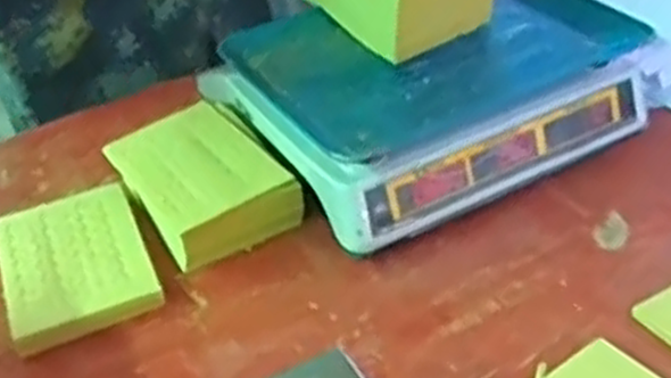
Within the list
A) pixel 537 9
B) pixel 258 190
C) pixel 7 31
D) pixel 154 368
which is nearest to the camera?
pixel 154 368

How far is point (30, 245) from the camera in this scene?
746 mm

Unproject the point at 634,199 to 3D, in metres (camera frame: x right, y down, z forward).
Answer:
(0.249, 0.009, 0.753)

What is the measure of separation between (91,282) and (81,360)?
0.065 m

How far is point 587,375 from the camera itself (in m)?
0.601

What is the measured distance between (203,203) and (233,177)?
39mm

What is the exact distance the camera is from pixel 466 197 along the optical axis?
0.733 metres

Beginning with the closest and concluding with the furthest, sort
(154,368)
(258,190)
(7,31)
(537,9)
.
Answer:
(154,368), (258,190), (537,9), (7,31)

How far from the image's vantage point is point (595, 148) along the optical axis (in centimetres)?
79.1

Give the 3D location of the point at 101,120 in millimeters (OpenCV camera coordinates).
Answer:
(-245, -72, 924)

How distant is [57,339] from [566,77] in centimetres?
46.8

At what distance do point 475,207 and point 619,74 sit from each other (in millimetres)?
175

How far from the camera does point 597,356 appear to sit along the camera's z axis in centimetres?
61.2

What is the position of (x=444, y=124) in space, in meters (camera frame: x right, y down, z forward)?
(0.087, -0.052, 0.719)

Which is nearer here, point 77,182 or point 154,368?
point 154,368

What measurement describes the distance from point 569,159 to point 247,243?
0.288m

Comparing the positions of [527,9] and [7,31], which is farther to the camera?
[7,31]

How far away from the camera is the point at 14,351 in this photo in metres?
0.674

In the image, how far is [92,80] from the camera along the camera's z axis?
0.990 metres

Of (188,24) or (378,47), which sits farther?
(188,24)

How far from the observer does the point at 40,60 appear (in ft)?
3.117

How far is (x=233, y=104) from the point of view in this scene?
0.807 metres

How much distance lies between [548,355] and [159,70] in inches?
22.38
